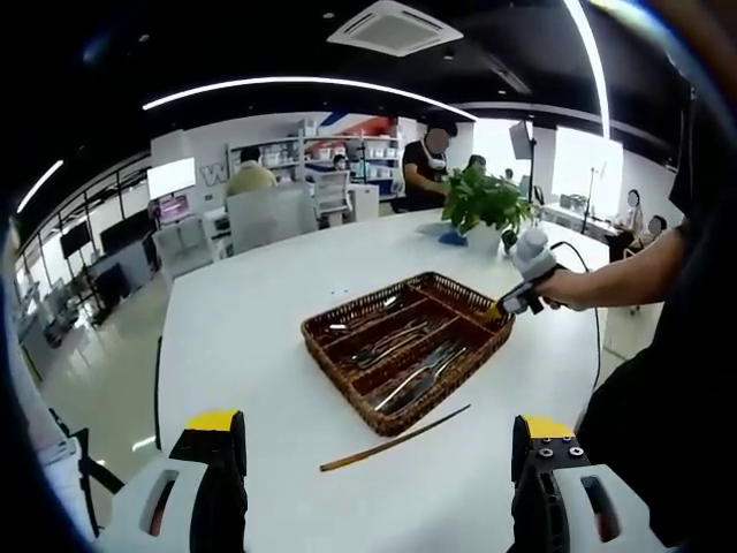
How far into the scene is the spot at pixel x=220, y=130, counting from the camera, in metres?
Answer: About 2.933 m from the camera.
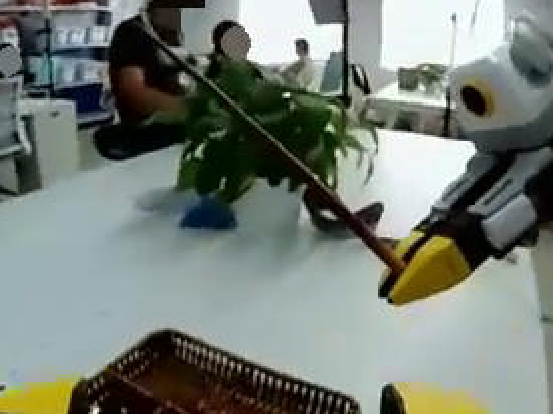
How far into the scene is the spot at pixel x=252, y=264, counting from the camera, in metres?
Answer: About 0.732 m from the camera.
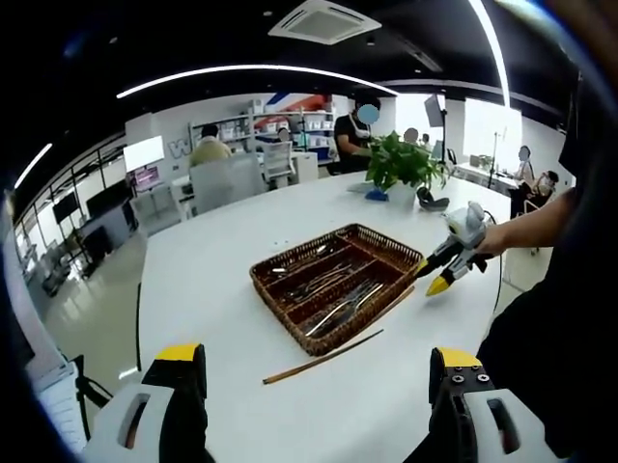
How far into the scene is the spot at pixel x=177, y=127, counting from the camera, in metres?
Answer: About 3.071 m from the camera.
